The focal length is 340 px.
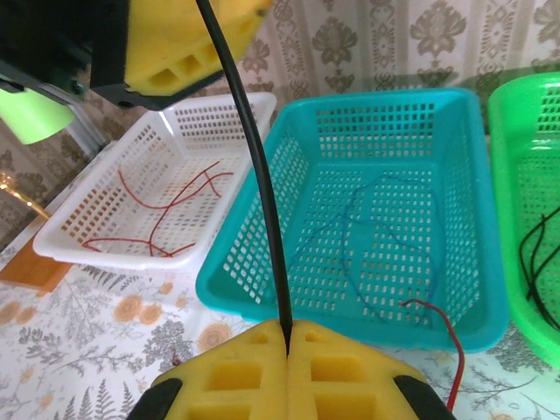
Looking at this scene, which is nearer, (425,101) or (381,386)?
(381,386)

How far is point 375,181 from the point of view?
0.51 metres

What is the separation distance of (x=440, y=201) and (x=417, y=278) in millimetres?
119

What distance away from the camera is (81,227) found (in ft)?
1.63

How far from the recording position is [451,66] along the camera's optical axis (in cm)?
48.0

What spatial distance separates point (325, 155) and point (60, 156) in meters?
0.65

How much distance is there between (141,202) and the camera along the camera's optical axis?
59.0 cm

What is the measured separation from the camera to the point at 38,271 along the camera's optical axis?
0.54 m

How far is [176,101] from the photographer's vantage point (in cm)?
14.3

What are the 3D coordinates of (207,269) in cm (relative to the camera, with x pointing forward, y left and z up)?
(33.7, 7.4, -5.9)

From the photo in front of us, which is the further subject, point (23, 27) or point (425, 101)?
point (425, 101)

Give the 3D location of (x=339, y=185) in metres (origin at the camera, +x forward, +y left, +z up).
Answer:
(0.522, -0.086, 0.036)

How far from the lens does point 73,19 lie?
0.13 meters

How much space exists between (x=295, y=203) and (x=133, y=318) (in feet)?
0.89

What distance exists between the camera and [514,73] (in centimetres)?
46.3

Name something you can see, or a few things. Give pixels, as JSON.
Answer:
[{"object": "black cable", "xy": [263, 193]}]

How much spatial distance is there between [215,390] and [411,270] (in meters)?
0.37
